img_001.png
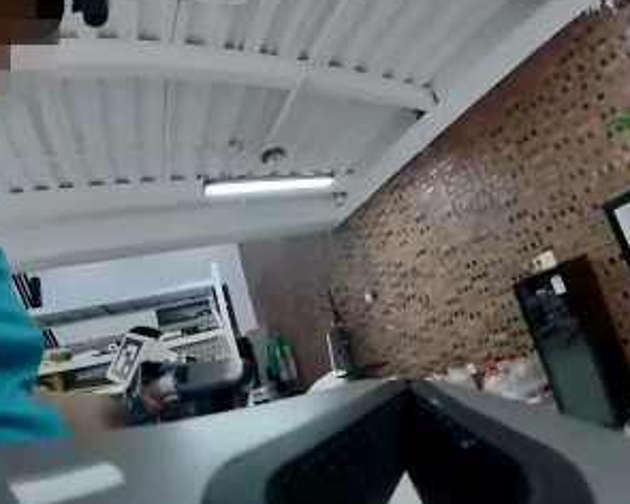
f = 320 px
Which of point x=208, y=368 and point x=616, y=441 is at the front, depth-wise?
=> Point x=616, y=441, by the look of it.
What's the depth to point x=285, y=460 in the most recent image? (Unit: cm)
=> I'd say 6.5cm.
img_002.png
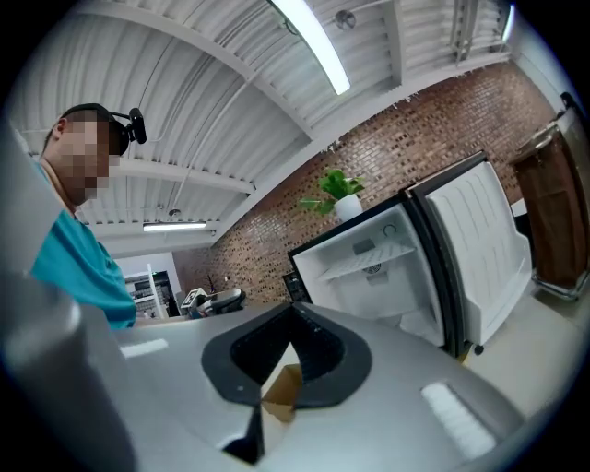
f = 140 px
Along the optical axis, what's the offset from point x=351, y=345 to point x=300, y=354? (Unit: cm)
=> About 3.7cm further away.
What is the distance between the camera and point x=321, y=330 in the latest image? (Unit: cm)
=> Roughly 6.6cm.
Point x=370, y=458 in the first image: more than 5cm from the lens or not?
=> Yes.
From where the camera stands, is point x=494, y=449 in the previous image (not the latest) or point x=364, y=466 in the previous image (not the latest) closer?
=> Point x=494, y=449 in the previous image (not the latest), I think.
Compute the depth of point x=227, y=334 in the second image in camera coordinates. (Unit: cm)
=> Roughly 5.5cm.
